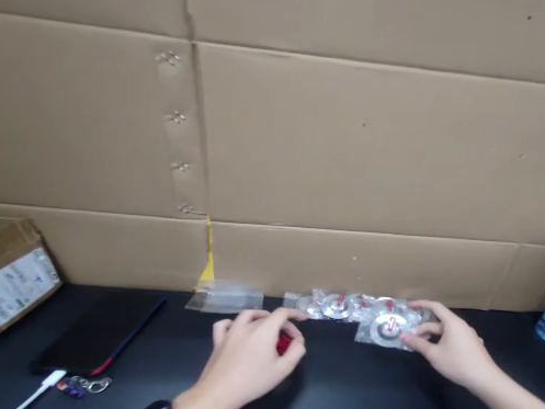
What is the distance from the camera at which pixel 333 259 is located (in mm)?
521

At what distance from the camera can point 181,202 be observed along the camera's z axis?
0.500m

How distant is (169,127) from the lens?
0.449m

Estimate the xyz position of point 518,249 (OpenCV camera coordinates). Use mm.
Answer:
(376, 89, 455)

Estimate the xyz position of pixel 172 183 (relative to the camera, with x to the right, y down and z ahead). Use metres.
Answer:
(-0.120, -0.032, 0.485)

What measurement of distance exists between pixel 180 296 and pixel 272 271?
0.487 ft

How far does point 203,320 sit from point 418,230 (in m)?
0.360

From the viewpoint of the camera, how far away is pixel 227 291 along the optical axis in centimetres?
56.7

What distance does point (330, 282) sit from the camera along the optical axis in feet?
1.773

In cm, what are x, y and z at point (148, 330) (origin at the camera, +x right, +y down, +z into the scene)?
(-16.1, 22.3, 48.4)

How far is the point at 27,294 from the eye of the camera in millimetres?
529

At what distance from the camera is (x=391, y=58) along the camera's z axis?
37.5cm

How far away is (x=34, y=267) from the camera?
0.549 meters

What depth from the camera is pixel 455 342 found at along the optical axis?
1.108 feet

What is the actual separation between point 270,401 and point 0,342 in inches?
13.38
